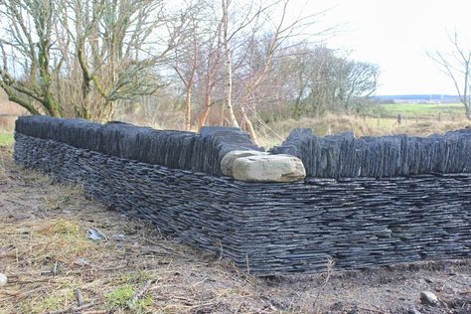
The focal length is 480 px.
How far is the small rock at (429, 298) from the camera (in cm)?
274.0
